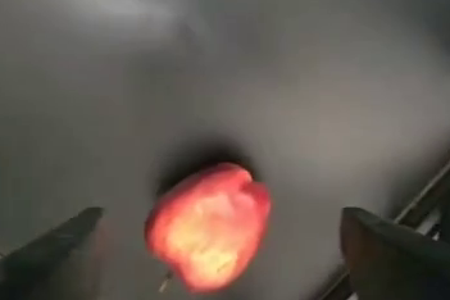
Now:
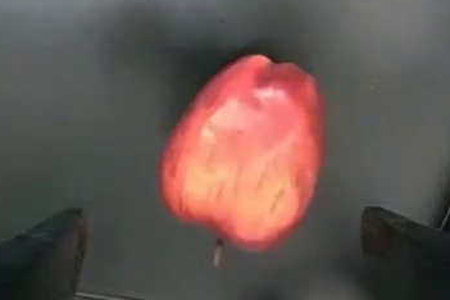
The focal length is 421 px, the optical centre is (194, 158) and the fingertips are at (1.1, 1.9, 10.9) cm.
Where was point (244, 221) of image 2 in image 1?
[198, 271]
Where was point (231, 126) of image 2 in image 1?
[215, 210]
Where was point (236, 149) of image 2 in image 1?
[213, 226]
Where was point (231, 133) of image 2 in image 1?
[213, 215]
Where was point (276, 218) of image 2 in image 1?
[217, 277]
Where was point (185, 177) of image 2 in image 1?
[172, 230]
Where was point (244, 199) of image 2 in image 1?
[205, 258]
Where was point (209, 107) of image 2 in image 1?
[204, 193]
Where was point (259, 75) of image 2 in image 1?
[243, 185]
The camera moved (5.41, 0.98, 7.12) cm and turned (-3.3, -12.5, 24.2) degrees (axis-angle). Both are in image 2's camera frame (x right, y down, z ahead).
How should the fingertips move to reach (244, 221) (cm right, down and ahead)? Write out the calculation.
In image 1: (198, 271)
Lens distortion: small
With the camera's turn undone = (198, 271) rotated by (3.3, 12.5, -24.2) degrees = (331, 218)
Parallax in x = 331 - 244 = 87 px
Pixels from centre = 331 - 194 = 137 px
Depth = (focal length · move right - pixels from centre · move ahead) / parallax = (421 · 5.41 - 137 · 7.12) / 87 = (2277.61 - 975.44) / 87 = 1302.17 / 87 = 15.0 cm
Right of the camera = (x - centre x) · depth / focal length = (244 - 194) · 15.0 / 421 = 1.8 cm
Down from the camera = (y - centre y) · depth / focal length = (221 - 158) · 15.0 / 421 = 2.2 cm
Offset = (right, down, depth) - fingertips = (1.8, 2.2, 15.0) - (1.1, 1.9, 10.9) = (0.7, 0.3, 4.1) cm
Between the fingers? no
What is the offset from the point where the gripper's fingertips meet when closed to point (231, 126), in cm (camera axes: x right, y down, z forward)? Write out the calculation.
In image 1: (215, 210)
Lens distortion: small
With the camera's turn undone = (215, 210) rotated by (3.3, 12.5, -24.2) degrees = (322, 154)
Parallax in x = 322 - 231 = 91 px
Pixels from centre = 322 - 194 = 128 px
Depth = (focal length · move right - pixels from centre · move ahead) / parallax = (421 · 5.41 - 128 · 7.12) / 91 = (2277.61 - 911.36) / 91 = 1366.25 / 91 = 15.0 cm
Right of the camera = (x - centre x) · depth / focal length = (231 - 194) · 15.0 / 421 = 1.3 cm
Down from the camera = (y - centre y) · depth / focal length = (126 - 158) · 15.0 / 421 = -1.1 cm
Offset = (right, down, depth) - fingertips = (1.3, -1.1, 15.0) - (1.1, 1.9, 10.9) = (0.2, -3.0, 4.1) cm
Between the fingers? no
